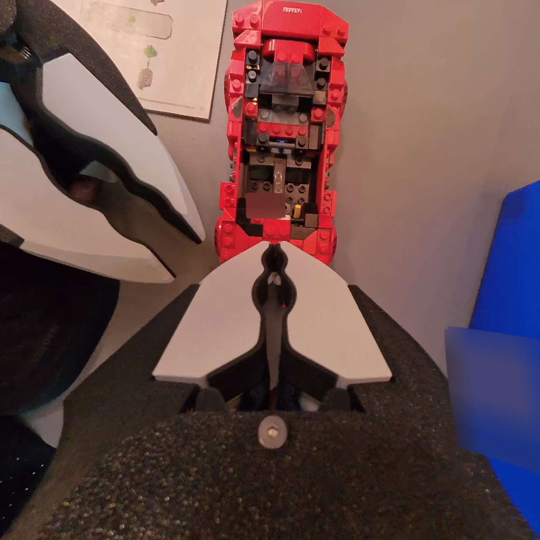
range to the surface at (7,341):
14.9 cm
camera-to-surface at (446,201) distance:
17.0 cm
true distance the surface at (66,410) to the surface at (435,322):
24.7 cm
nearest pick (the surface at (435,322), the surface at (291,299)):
The surface at (291,299)
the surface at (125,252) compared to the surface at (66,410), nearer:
The surface at (125,252)
